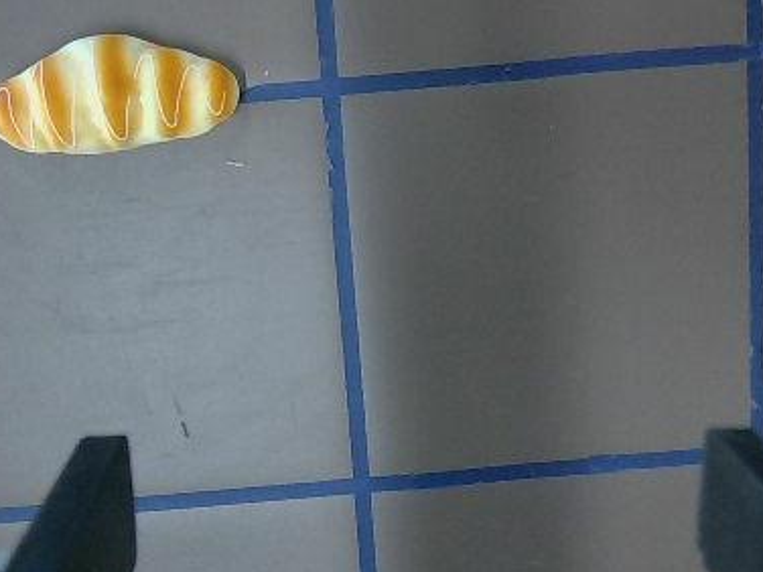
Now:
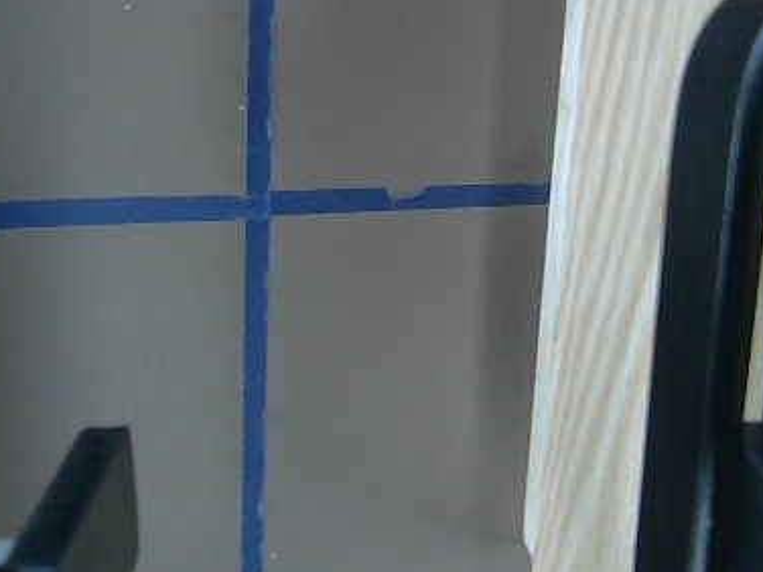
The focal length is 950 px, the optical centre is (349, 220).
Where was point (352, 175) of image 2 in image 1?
out of view
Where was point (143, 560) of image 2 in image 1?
[679, 310]
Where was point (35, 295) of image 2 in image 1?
[610, 115]
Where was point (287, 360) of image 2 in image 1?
out of view
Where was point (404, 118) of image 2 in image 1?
out of view
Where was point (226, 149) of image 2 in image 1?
[732, 11]
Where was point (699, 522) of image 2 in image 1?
moved
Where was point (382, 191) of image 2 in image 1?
out of view
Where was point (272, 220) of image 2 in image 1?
out of view
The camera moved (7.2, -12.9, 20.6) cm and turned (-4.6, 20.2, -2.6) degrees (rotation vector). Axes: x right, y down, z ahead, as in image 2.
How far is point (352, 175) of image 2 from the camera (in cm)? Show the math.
Same point in image 1: out of view, so can't triangulate
Depth ≈ 38.0 cm
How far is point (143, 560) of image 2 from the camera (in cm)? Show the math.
Same point in image 1: (679, 310)
Lens distortion: small
Without the rotation = (679, 310) rotated by (4.6, -20.2, 2.6) degrees = (329, 237)
Shift in y = 237 - 560 = -323 px
Pixels from centre = 237 - 220 = 17 px
Depth = (focal length * move down - pixels from centre * move ahead) / shift = (950 * (-12.9) - 17 * 20.6) / (-323) = (-12255 - 350.2) / (-323) = -12605.2 / (-323) = 39.0 cm
